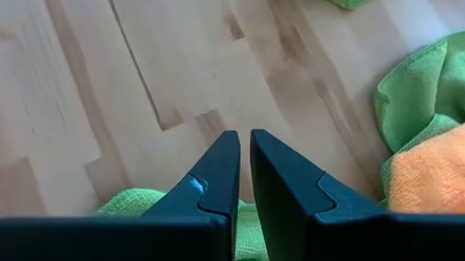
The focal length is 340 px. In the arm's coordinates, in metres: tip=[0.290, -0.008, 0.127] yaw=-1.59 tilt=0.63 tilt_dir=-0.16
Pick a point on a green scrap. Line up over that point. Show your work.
Green scrap: pixel (247, 234)
Going straight down, the gripper lands at: (214, 166)
Gap right in the picture ~ 0.018 m
Gap up in the picture ~ -0.042 m
Picture right, in the arm's axes = (cos(yaw), sin(yaw)) = (cos(-1.59), sin(-1.59)) = (-0.019, -1.000)
Picture up, in the arm's axes = (-sin(yaw), cos(yaw)) = (1.000, -0.019)
Move = gap right * picture right + gap up * picture up = 0.018 * (-0.019, -1.000) + (-0.042) * (1.000, -0.019) = (-0.042, -0.017) m
Target = tip + move = (0.290, -0.008) + (-0.042, -0.017) = (0.248, -0.025) m
Distance to move = sqrt((-0.042)**2 + (-0.017)**2) = 0.045 m
Lined up already (within 0.02 m)? 0.045 >= 0.02, so no
